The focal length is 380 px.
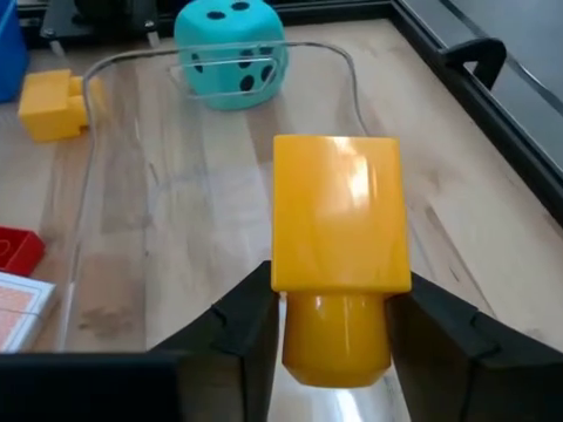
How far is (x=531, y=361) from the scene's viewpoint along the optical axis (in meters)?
0.055

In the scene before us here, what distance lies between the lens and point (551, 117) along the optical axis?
1.882 meters

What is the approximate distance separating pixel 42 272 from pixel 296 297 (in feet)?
0.821

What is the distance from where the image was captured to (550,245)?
11.33 inches

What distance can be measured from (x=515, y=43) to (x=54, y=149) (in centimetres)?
277.2

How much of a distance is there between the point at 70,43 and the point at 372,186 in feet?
1.556

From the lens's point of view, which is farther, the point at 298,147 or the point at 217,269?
the point at 217,269

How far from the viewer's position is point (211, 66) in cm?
35.1

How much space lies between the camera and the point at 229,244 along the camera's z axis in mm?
288

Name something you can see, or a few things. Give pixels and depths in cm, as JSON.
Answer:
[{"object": "yellow brick", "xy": [341, 223], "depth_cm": 9.0}]

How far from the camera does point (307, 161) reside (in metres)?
0.095

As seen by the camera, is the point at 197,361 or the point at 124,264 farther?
the point at 124,264

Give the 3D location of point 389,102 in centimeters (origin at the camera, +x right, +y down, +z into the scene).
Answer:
(11.5, -11.5, 40.0)

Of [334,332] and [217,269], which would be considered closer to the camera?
[334,332]

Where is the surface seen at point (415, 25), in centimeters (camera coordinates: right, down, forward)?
(17.0, -23.4, 47.3)

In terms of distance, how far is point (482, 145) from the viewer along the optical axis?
35.9 cm

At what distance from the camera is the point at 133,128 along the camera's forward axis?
14.53 inches
